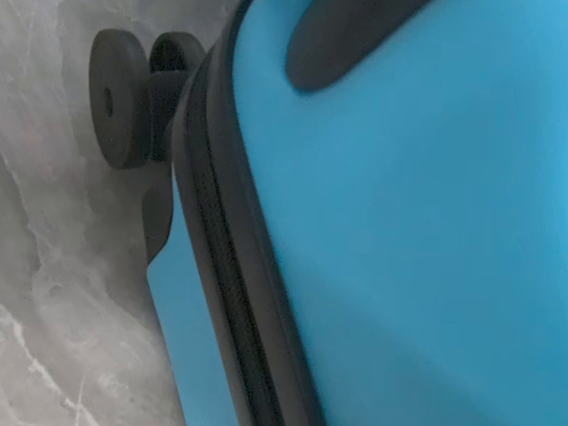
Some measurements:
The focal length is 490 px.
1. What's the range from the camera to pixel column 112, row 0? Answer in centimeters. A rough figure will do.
30 cm
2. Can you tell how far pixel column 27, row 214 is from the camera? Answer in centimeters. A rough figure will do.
23 cm
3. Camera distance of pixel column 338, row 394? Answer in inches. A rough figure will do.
4 in
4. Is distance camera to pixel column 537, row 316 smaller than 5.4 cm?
no
